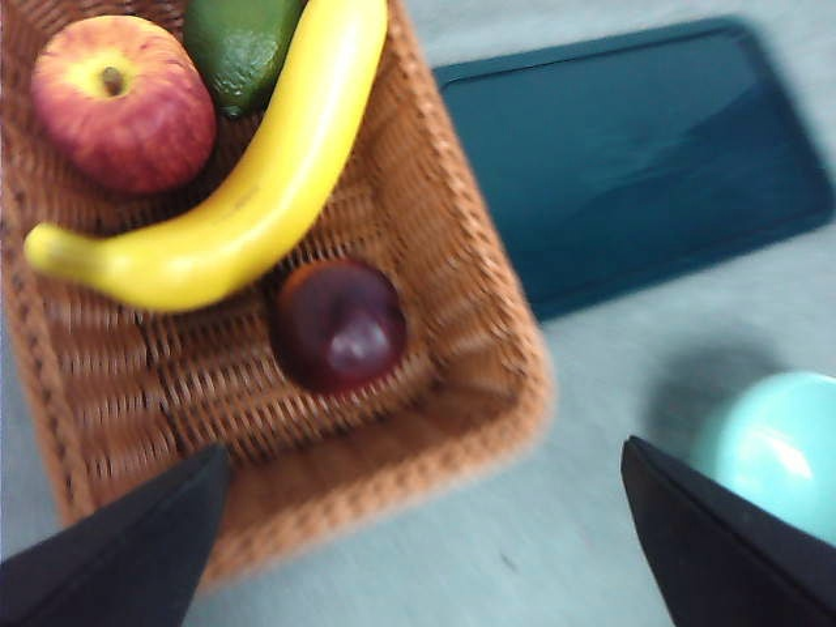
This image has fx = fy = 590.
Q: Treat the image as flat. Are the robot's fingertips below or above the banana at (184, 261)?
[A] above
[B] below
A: B
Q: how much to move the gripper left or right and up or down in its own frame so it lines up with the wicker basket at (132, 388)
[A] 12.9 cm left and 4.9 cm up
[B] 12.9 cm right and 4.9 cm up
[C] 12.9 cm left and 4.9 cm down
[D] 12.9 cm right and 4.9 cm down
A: C
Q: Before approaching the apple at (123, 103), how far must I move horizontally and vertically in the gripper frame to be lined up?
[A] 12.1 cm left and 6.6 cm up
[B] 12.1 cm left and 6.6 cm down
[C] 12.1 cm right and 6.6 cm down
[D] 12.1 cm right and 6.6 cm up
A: A
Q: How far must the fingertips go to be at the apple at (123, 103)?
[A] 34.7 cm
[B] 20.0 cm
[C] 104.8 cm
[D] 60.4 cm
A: B
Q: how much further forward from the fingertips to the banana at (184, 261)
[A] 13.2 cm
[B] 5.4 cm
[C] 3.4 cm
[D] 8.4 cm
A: A
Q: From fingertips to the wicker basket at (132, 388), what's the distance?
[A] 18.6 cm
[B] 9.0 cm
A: A
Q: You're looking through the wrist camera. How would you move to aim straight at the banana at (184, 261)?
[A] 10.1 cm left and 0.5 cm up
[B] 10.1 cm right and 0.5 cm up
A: A
